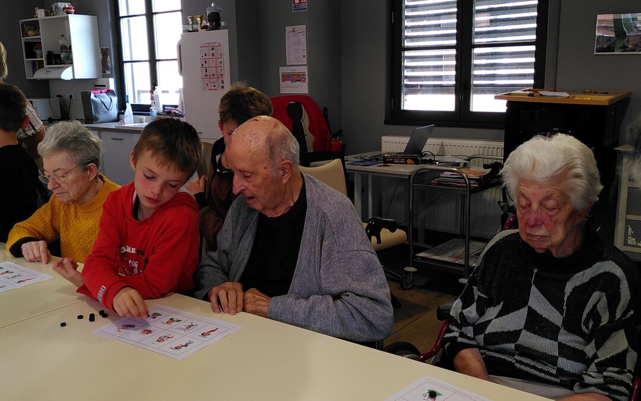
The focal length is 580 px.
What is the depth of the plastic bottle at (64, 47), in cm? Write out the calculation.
Opposite edges: (63, 34), (66, 64)
Actual size ≈ 36.2 cm
Size in pixels = √((66 - 63)² + (64 - 34)²) = 30 px
Depth = focal length · actual size / size in pixels = 580 · 36.2 / 30 = 699.9 cm
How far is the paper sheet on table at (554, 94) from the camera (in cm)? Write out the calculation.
Opposite edges: (539, 93), (569, 94)
Actual size ≈ 18.7 cm
Size in pixels = √((569 - 539)² + (94 - 93)²) = 30 px
Depth = focal length · actual size / size in pixels = 580 · 18.7 / 30 = 361.5 cm
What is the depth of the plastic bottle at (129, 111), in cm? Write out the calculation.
Opposite edges: (126, 98), (126, 124)
Actual size ≈ 31.4 cm
Size in pixels = 124 - 98 = 26 px
Depth = focal length · actual size / size in pixels = 580 · 31.4 / 26 = 700.5 cm
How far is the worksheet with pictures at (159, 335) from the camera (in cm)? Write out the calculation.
Opposite edges: (95, 331), (239, 327)
Actual size ≈ 37.7 cm
Size in pixels = √((239 - 95)² + (331 - 327)²) = 144 px
Depth = focal length · actual size / size in pixels = 580 · 37.7 / 144 = 151.8 cm
